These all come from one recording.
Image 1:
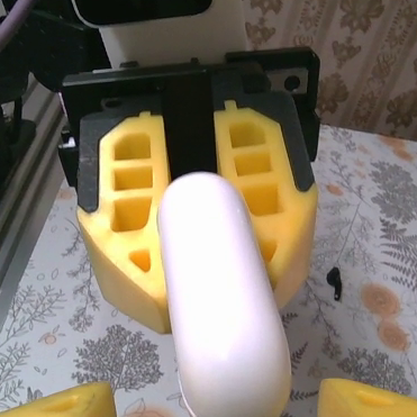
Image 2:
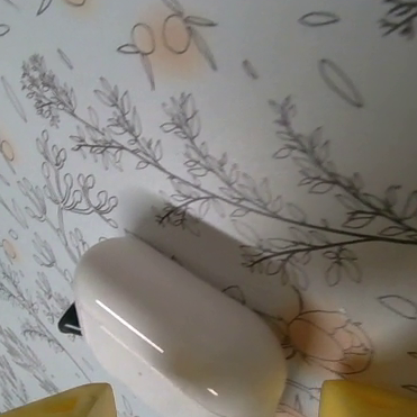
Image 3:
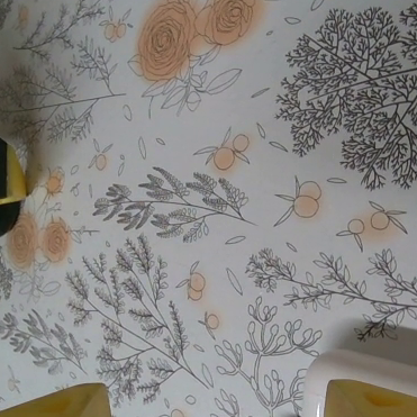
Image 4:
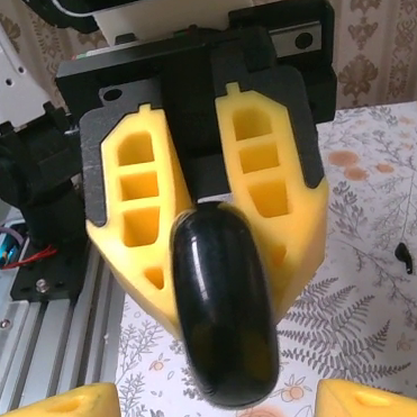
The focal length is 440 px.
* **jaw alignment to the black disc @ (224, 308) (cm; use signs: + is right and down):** [0.1, -2.1]
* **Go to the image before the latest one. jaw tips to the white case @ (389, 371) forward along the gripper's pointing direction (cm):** 4.1
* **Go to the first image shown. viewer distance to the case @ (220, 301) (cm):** 8.6
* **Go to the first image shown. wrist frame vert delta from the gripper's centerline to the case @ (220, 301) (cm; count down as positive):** -2.4
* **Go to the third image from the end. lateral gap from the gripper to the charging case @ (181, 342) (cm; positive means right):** -0.8
